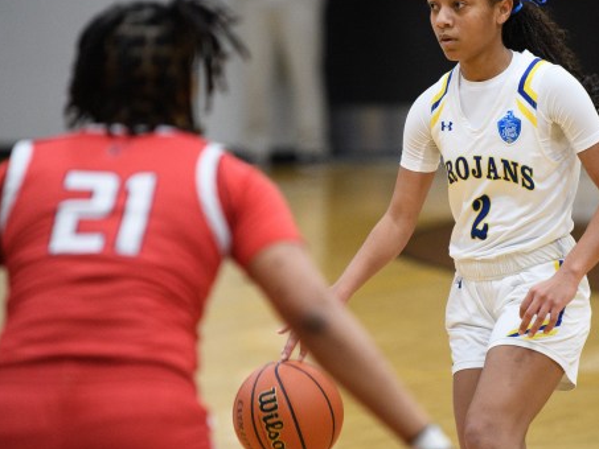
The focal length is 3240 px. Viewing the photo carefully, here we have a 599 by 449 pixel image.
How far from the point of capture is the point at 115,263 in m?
5.18

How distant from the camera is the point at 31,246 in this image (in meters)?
5.27

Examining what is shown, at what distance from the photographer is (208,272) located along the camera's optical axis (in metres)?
5.31

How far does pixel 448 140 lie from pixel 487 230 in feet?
1.07

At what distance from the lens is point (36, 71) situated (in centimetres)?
3334

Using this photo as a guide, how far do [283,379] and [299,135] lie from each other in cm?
2254

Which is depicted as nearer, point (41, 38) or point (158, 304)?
point (158, 304)

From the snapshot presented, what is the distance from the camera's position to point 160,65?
5444 millimetres

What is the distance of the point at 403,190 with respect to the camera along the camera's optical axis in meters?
8.77

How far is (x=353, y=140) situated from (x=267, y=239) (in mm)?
27279

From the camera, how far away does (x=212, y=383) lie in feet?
45.3

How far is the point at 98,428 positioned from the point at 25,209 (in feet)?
1.61

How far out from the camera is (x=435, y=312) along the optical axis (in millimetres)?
17049

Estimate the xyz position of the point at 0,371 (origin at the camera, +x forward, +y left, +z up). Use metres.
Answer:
(5.17, 0.48, -0.24)

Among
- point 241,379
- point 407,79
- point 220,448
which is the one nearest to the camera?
point 220,448

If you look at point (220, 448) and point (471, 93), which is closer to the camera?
point (471, 93)

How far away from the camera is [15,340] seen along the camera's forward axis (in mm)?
5180

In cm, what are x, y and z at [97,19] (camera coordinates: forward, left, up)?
(560, 35, 36)

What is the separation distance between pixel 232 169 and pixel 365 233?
680 inches

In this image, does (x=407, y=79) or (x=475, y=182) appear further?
(x=407, y=79)

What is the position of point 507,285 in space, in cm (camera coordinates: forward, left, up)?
(834, -53, -16)

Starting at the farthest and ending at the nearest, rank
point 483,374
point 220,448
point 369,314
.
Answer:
1. point 369,314
2. point 220,448
3. point 483,374

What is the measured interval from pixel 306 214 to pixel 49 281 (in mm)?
19174
